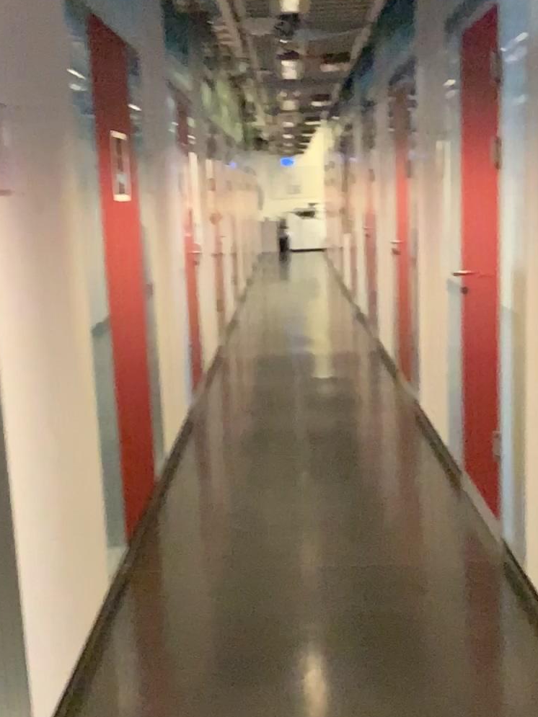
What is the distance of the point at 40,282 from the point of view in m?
3.48

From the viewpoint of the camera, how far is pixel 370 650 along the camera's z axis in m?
3.63

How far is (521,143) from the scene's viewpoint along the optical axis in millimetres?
3526

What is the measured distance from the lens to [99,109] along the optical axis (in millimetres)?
4580

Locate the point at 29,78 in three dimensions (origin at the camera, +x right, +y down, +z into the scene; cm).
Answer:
(-71, -83, 344)

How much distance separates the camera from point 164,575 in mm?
4436

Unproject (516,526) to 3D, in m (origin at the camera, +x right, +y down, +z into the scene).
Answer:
(0.81, 0.55, 3.78)

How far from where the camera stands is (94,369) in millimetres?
4279

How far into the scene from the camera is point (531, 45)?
132 inches

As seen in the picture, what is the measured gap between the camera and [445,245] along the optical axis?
5040 mm

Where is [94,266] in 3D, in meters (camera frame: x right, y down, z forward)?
(-0.66, -0.35, 4.37)

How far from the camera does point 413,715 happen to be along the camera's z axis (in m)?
3.17
